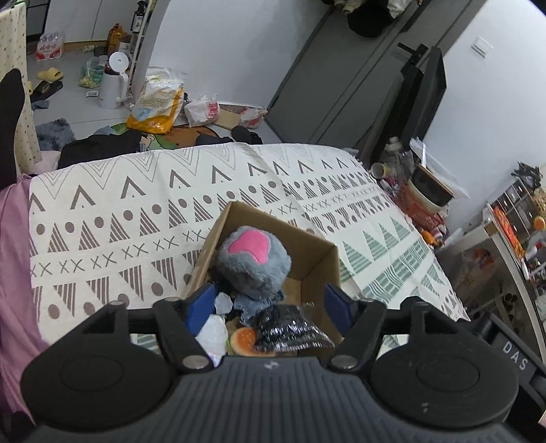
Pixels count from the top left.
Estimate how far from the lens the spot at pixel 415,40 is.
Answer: Somewhere near 83.2 cm.
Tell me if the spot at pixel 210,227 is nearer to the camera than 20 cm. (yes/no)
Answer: no
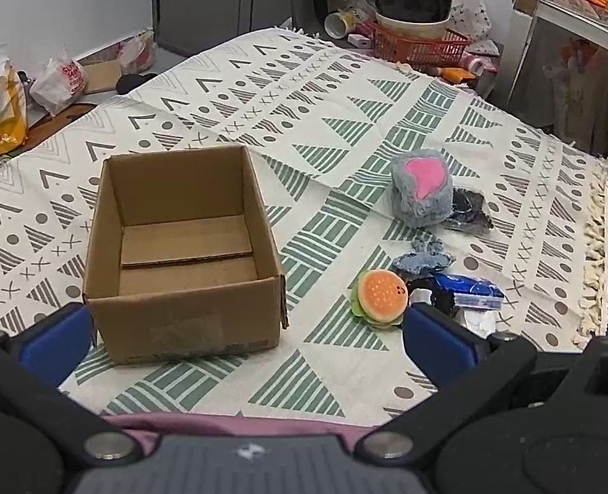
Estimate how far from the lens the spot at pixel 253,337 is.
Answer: Somewhere near 39.1 cm.
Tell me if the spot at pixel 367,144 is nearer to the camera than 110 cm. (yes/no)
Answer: yes
